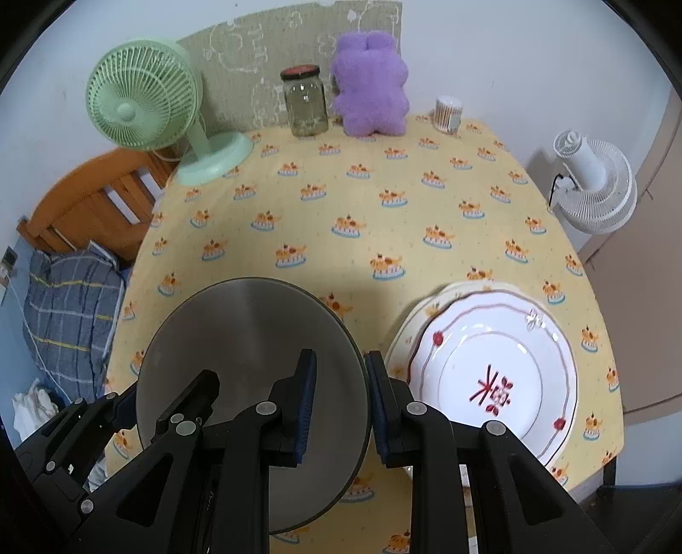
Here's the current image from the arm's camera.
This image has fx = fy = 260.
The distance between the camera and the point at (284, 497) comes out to 91 millimetres.
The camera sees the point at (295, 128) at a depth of 434 millimetres.
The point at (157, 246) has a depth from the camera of 346 millimetres.
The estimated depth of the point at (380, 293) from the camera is 280 millimetres.
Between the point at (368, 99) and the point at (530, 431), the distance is 518 millimetres.
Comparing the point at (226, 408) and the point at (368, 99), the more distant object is the point at (368, 99).
